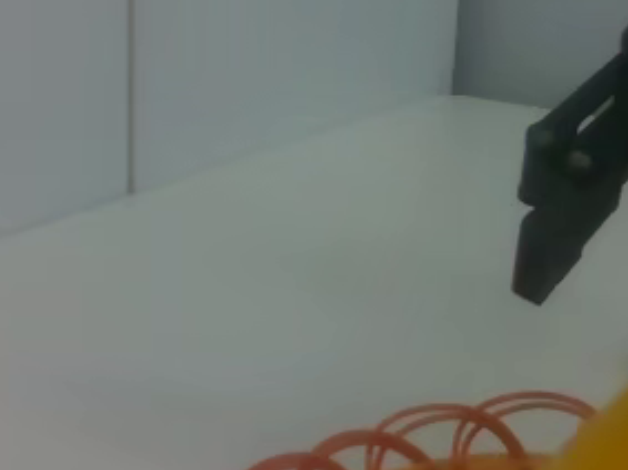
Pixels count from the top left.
- closer one (the point at column 444, row 260, the point at column 240, row 360): the point at column 240, row 360
- the point at column 134, row 342 depth (from camera): 0.530 m
- the point at column 123, row 324 camera range: 0.547 m
- sensor-to-point at column 52, row 140 distance: 0.652 m
- depth order the point at column 240, row 344 vs the point at column 529, row 89 - farther: the point at column 529, row 89
- the point at column 134, row 342 → the point at column 529, row 89 length: 0.544 m
